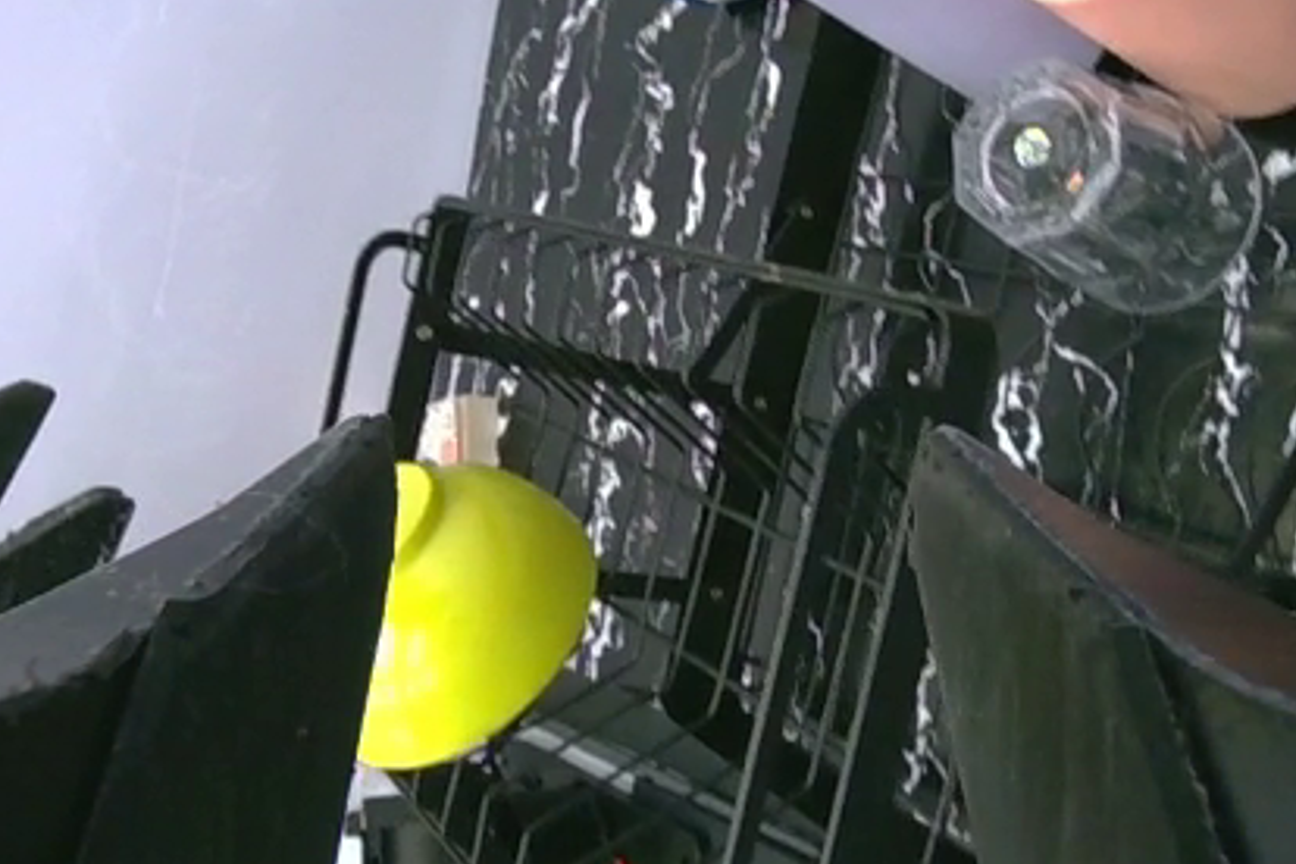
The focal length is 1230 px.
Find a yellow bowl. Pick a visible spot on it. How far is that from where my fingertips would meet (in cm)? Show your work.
Where the fingertips would meet: pixel (642, 439), depth ≈ 14.9 cm
Yellow bowl: pixel (496, 565), depth ≈ 39.7 cm
Ahead = object depth - fingertip depth = 39.7 - 14.9 = 24.8 cm
Right of the fingertips ≈ -5.0 cm
Down from the fingertips ≈ 7.3 cm
Straight-line distance = sqrt(ahead^2 + right^2 + down^2) = sqrt(24.8^2 + (-5.0)^2 + 7.3^2) = 26.3 cm
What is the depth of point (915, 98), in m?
0.624
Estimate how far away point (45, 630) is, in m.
0.083
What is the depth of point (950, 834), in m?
0.527
